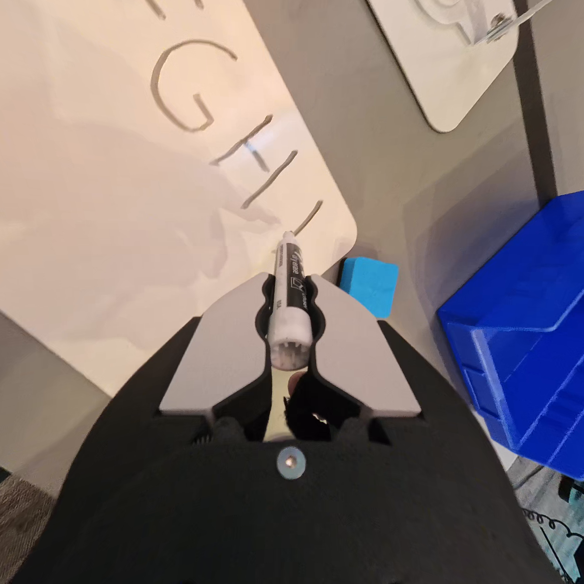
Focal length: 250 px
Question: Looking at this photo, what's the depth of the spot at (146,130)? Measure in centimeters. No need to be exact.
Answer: about 15 centimeters

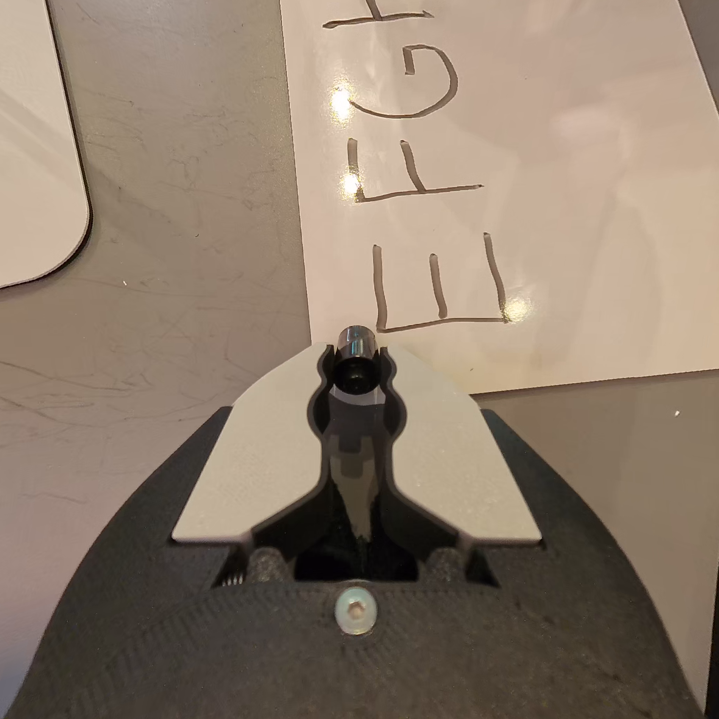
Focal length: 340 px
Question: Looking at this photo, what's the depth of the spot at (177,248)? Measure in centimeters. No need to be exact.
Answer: about 15 centimeters

